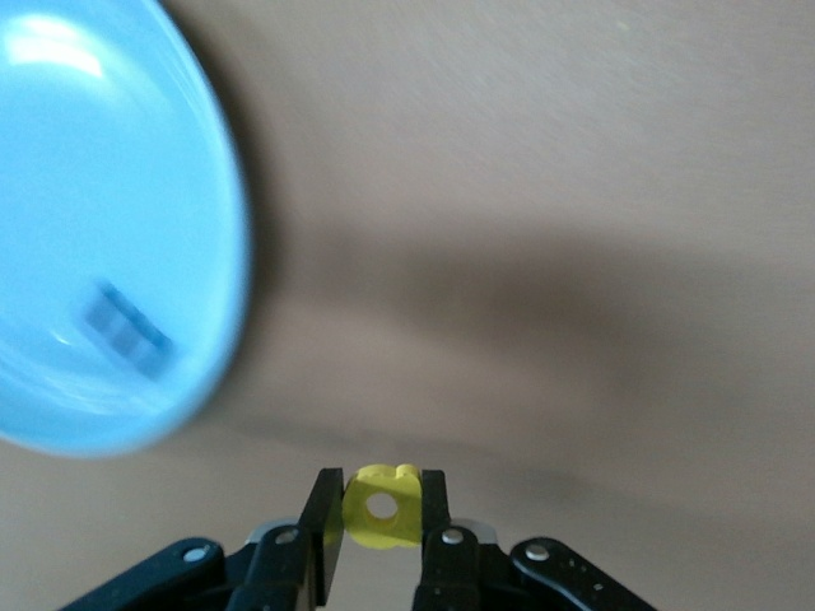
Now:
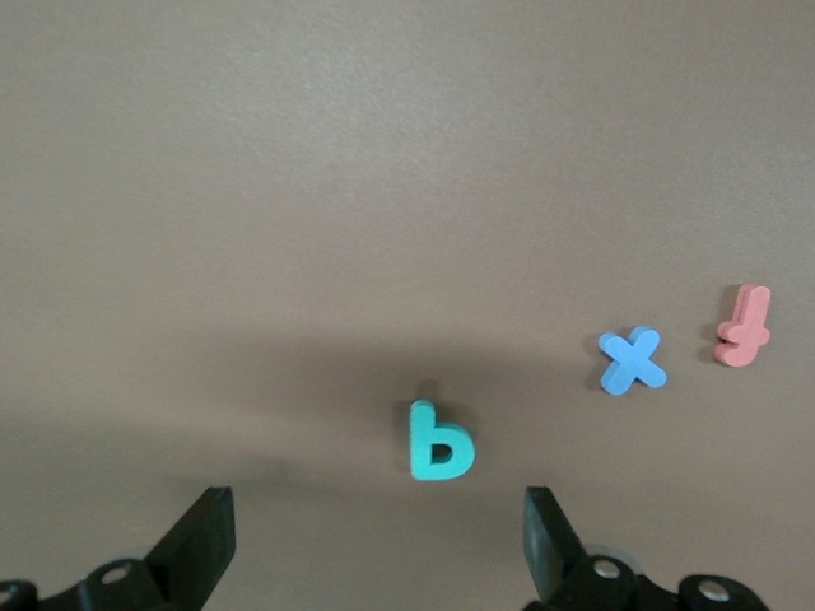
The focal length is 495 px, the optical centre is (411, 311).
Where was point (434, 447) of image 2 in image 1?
out of view
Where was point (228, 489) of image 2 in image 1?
on the gripper
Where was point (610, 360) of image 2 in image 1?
out of view
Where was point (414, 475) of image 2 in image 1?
out of view
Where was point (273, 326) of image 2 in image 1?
out of view
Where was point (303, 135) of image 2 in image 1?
out of view
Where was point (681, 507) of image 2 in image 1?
out of view
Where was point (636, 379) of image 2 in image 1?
out of view
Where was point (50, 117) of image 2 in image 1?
[605, 465]
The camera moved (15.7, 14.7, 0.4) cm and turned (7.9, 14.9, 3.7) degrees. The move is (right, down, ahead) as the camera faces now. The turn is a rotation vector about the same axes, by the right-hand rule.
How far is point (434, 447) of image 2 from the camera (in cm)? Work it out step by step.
Same point in image 1: out of view, so can't triangulate
Estimated depth ~ 19.6 cm
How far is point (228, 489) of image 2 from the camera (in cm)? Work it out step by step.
Same point in image 1: it moves with the camera, so can't triangulate
Estimated depth ~ 14.6 cm
